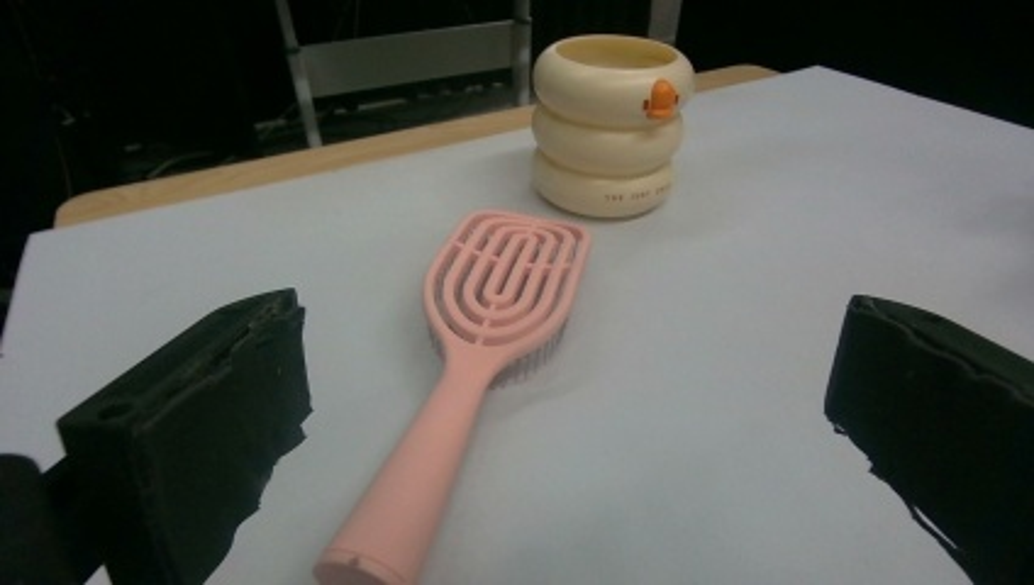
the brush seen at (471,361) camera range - 8.9 inches.
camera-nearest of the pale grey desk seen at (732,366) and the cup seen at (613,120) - The pale grey desk.
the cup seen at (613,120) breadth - 3.8 inches.
